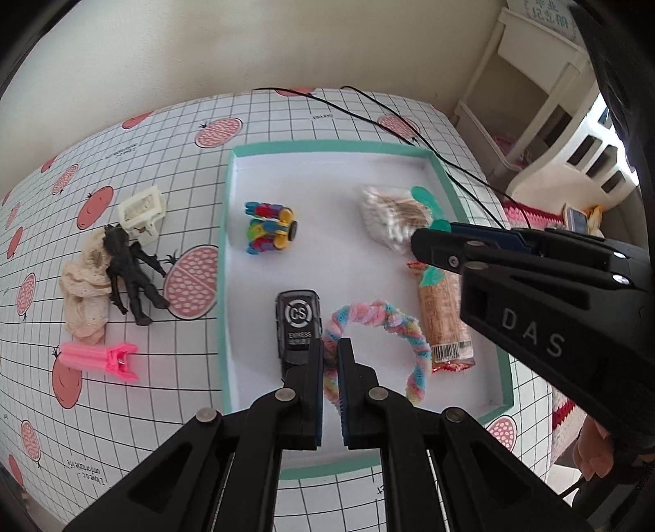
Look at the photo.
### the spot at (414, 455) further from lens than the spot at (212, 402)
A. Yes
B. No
B. No

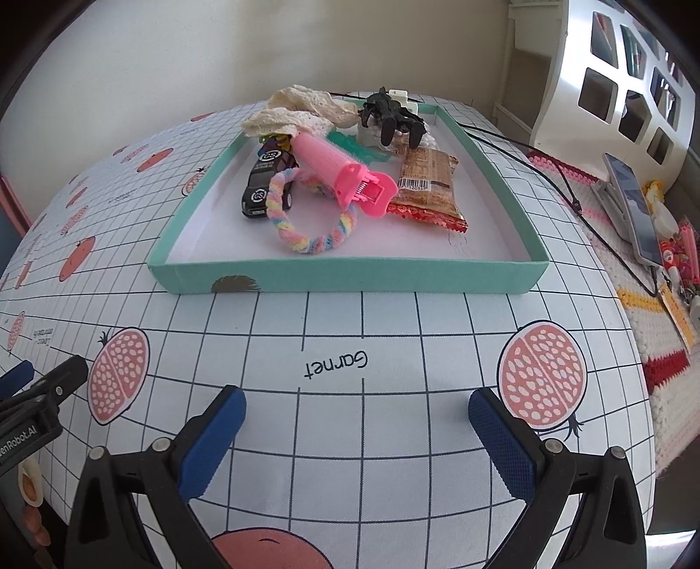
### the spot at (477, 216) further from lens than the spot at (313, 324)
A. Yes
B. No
A. Yes

